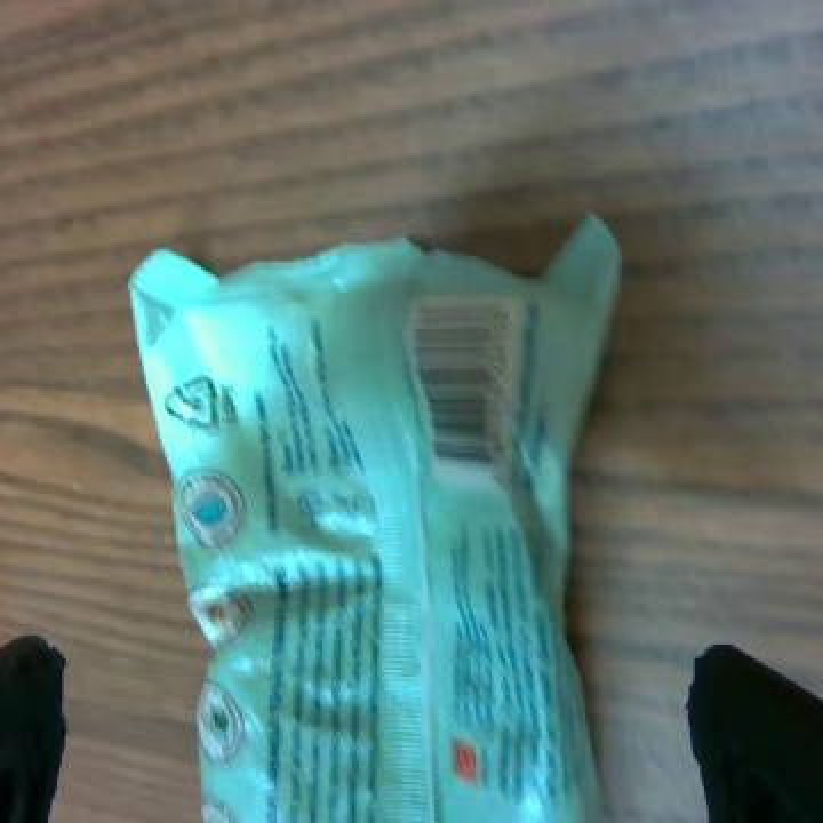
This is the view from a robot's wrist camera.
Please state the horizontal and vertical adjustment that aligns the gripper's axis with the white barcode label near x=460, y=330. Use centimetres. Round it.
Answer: 1cm to the right, 4cm up
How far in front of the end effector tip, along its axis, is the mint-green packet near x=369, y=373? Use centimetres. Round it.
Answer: 3cm
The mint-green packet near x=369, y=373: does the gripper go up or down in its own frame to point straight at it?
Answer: Up
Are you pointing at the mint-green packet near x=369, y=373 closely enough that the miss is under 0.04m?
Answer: Yes
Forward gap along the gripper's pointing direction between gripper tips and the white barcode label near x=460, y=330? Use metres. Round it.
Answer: 0.03m
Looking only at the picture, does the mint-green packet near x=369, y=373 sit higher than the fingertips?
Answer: Yes
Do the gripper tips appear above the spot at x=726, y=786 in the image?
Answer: Yes
